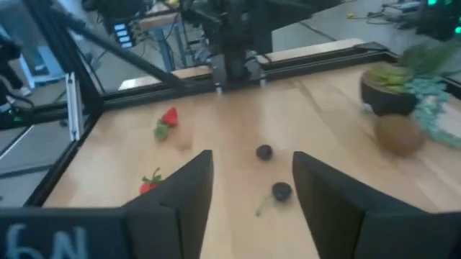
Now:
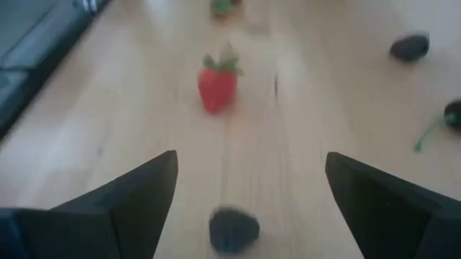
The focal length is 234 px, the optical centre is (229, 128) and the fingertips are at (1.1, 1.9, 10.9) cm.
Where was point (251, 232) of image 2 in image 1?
out of view
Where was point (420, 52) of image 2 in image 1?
[266, 155]
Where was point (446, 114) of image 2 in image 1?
[274, 191]
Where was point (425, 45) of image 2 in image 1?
[269, 151]
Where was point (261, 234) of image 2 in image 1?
out of view
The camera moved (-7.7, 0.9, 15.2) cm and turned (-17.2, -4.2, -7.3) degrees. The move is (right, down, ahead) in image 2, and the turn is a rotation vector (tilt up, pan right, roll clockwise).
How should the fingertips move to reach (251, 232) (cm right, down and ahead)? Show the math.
Match in image 1: out of view, so can't triangulate
Depth ≈ 12.6 cm
Right of the camera = (x − centre x) × depth / focal length = (251 − 229) × 12.6 / 234 = 1.2 cm
Down from the camera = (y − centre y) × depth / focal length = (232 − 128) × 12.6 / 234 = 5.6 cm
From the fingertips = (right, down, depth) − fingertips = (1.2, 5.6, 12.6) − (1.1, 1.9, 10.9) = (0.1, 3.7, 1.7) cm
Between the fingers? no
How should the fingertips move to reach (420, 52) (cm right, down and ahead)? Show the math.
Match in image 1: (266, 155)
Lens distortion: small
Without the rotation = (266, 155) rotated by (17.2, 4.2, 7.3) degrees = (285, 90)
Parallax in x = 285 − 420 = -135 px
Pixels from centre = 285 − 229 = 56 px
Depth = (focal length × move right − pixels from centre × move ahead) / parallax = (234 × (-7.7) − 56 × 15.2) / (-135) = (-1801.8 − 851.2) / (-135) = -2653 / (-135) = 19.7 cm
Right of the camera ≈ 16.3 cm
Down from the camera ≈ -6.5 cm
From the fingertips = (right, down, depth) − fingertips = (16.3, -6.5, 19.7) − (1.1, 1.9, 10.9) = (15.2, -8.4, 8.8) cm
Between the fingers? no
